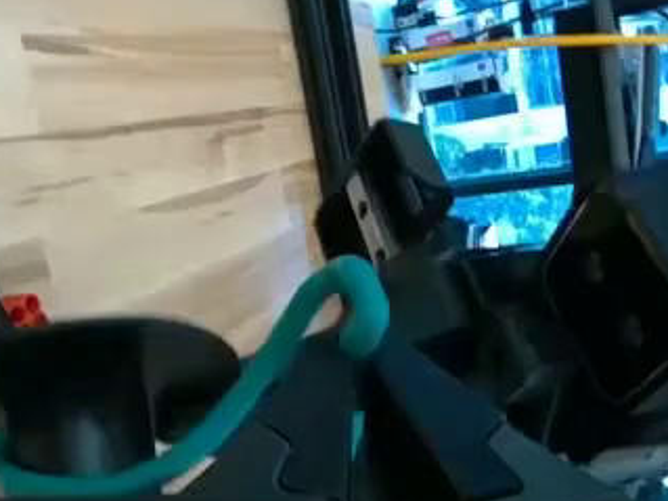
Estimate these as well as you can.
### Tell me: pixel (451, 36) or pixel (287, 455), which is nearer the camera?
pixel (287, 455)

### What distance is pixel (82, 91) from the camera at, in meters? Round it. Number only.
0.32

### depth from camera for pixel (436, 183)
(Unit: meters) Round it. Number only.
0.21

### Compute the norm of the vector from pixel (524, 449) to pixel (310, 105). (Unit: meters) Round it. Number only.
0.48

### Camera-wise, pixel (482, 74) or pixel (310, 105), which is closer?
pixel (310, 105)

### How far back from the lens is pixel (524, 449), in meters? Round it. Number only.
0.07

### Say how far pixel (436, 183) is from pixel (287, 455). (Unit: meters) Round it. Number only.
0.16

